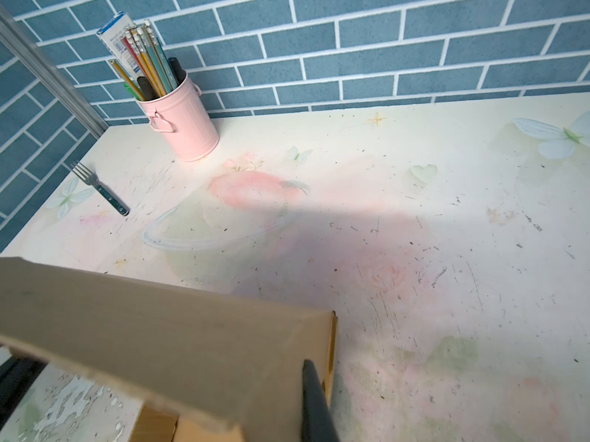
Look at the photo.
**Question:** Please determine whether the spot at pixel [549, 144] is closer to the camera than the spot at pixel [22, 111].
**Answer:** yes

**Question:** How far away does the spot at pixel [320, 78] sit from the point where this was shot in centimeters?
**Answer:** ~45.8 centimeters

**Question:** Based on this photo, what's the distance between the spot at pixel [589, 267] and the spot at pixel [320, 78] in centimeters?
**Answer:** ~43.1 centimeters

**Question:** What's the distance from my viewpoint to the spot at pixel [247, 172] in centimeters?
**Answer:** ~43.9 centimeters

